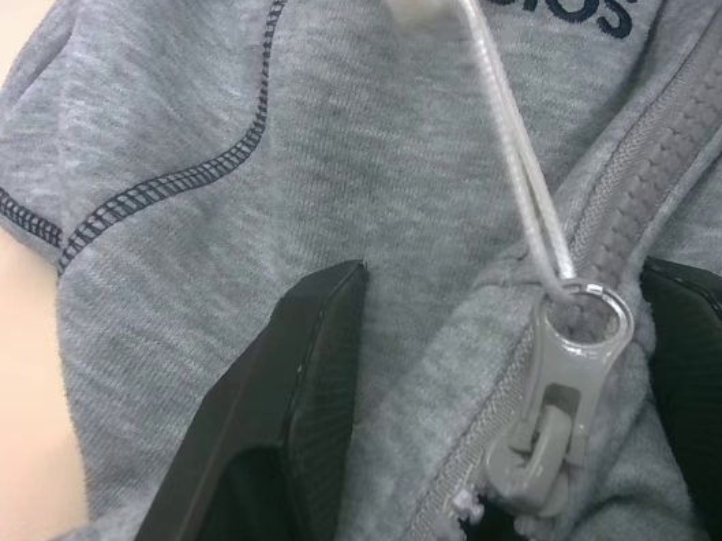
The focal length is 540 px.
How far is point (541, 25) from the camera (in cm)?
10.6
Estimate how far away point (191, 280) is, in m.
0.095
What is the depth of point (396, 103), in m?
0.103
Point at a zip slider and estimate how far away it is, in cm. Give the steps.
Position in the image: (526, 456)
Edge pixels: (511, 507), (598, 284)
Size in the image = √((598 − 511)² + (507 − 284)²) = 239 px
True size ≈ 3.3 cm
Depth = focal length × true size / size in the image = 540 × 3.3 / 239 = 7.5 cm
